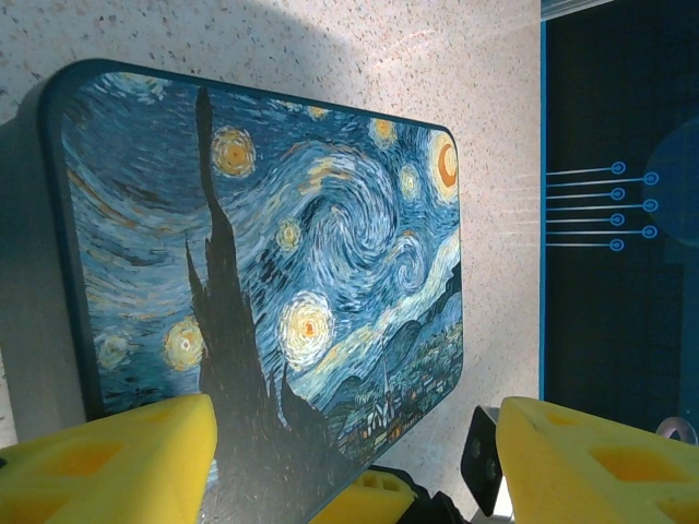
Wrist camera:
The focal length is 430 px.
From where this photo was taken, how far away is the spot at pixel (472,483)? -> 0.219 m, roughly.
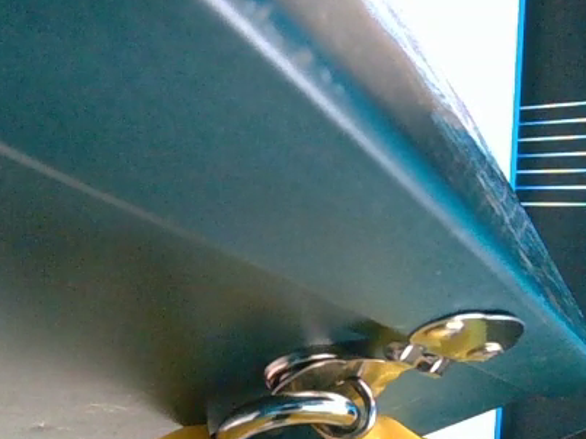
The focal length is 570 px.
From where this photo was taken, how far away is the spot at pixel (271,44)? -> 0.035 m, roughly.
